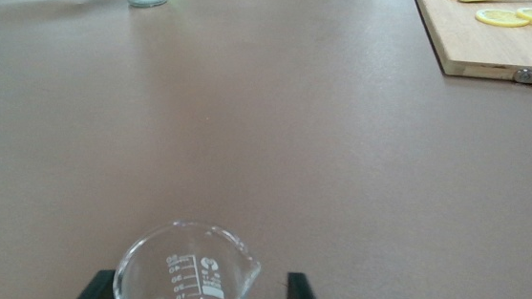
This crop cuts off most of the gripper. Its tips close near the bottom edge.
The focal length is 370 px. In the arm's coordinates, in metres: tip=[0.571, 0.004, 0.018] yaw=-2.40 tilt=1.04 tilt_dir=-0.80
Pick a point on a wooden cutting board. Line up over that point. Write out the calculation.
Wooden cutting board: pixel (473, 49)
Spot straight below the gripper: (204, 286)
Gap right in the image ≈ 0.274 m
Gap up in the image ≈ 0.277 m
Image right, in the arm's axes = (cos(yaw), sin(yaw)) = (cos(-2.40), sin(-2.40)) = (-0.737, -0.675)
Image up, in the arm's axes = (-sin(yaw), cos(yaw)) = (0.675, -0.737)
Move = gap right × image right + gap up × image up = 0.274 × (-0.737, -0.675) + 0.277 × (0.675, -0.737) = (-0.015, -0.389) m
Goal = tip + move = (0.571, 0.004) + (-0.015, -0.389) = (0.556, -0.385) m
Distance to move = √((-0.015)² + (-0.389)²) = 0.389 m
Lined up before moving (within 0.02 m)? 0.389 ≥ 0.02, so no
